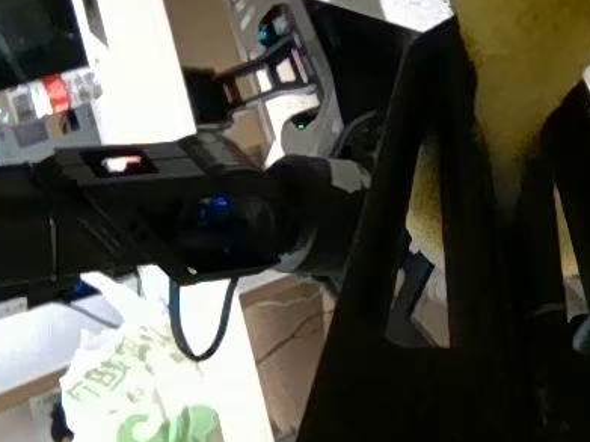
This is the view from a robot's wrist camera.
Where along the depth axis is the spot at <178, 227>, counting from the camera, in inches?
Roughly 25 inches.
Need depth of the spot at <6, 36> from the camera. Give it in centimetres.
Close to 145 centimetres.
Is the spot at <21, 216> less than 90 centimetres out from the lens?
yes
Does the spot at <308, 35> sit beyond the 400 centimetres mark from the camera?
no
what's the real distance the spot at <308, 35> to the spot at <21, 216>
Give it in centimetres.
Somewhere around 193 centimetres.
